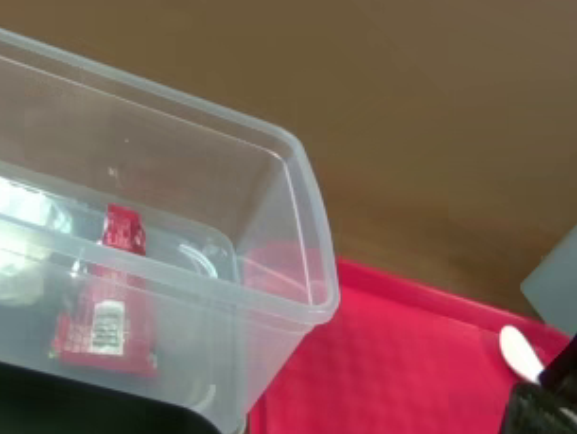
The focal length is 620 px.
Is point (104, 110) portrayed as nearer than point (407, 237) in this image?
Yes

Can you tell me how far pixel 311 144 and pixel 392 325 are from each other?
9.74 inches

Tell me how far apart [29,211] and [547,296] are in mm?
444

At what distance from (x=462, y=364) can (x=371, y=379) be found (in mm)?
92

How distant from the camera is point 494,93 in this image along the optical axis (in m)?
0.65

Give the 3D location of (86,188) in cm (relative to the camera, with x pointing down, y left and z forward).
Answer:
(-1.9, 13.8, 40.6)

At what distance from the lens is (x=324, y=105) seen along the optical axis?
624 millimetres

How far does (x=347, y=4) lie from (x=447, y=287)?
26.9cm

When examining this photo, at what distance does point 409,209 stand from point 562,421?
0.58 m

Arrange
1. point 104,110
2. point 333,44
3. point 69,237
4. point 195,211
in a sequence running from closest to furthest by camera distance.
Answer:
point 69,237 < point 104,110 < point 195,211 < point 333,44

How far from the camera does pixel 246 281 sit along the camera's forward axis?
0.38 metres

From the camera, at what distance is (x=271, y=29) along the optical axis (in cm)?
57.2

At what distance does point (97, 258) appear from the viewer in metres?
0.22

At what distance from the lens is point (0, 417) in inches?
9.59

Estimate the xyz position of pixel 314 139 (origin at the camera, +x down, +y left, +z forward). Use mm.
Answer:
(-80, -25, 642)

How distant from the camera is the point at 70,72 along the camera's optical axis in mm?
361

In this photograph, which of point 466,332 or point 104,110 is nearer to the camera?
point 104,110

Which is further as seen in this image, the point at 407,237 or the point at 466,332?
the point at 407,237

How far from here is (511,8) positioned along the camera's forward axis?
23.66 inches

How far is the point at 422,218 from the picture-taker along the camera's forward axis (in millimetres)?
653

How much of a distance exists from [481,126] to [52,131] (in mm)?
454

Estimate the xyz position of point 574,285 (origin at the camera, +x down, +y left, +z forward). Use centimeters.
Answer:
(5.7, -23.8, 55.2)

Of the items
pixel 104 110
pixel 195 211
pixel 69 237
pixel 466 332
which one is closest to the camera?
pixel 69 237
